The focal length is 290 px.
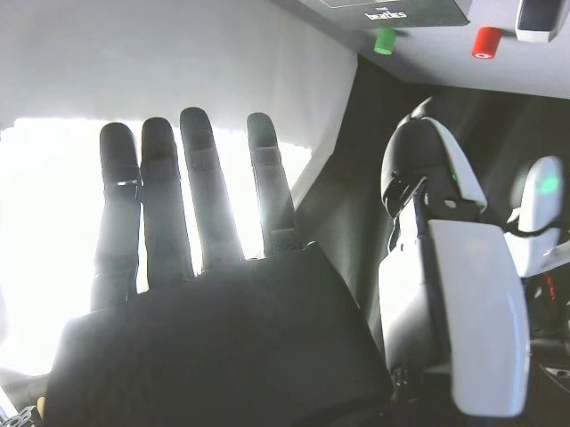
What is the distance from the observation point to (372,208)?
2.840 feet

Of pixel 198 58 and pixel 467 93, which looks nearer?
pixel 198 58

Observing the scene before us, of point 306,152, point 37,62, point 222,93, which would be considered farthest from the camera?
point 306,152

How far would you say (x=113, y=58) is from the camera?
0.341 m

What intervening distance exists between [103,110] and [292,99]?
1.035 feet

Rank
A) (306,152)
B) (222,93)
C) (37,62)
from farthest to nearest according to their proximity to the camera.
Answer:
1. (306,152)
2. (222,93)
3. (37,62)

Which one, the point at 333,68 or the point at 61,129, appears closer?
the point at 61,129

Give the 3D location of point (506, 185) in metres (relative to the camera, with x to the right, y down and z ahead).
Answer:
(0.547, -0.110, 0.681)

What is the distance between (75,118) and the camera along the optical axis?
1.145ft

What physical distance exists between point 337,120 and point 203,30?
348 mm

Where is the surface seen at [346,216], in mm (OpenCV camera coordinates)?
(193, -42, 907)

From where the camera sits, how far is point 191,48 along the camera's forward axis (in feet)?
1.266

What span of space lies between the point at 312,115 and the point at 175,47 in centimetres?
29.2

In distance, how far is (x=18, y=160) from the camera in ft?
1.097

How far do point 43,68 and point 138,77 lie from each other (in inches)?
4.11

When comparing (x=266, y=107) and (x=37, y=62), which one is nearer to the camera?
(x=37, y=62)

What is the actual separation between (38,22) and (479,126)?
0.847m

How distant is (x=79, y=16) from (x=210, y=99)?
0.602ft

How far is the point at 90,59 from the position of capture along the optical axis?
328 mm

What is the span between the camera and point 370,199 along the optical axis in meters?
0.867

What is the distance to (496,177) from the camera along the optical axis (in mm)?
687

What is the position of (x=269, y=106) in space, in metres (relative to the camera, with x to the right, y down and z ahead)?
(-0.030, -0.221, 0.506)

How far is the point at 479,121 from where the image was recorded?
2.226 ft
